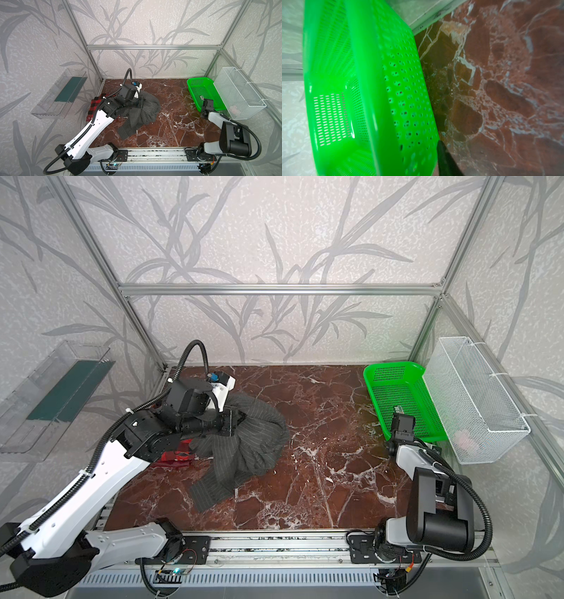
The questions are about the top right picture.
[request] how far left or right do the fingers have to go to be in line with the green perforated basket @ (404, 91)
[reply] From here, 1.2 centimeters left.
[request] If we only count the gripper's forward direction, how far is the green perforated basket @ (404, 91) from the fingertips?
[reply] Approx. 1.5 centimeters.
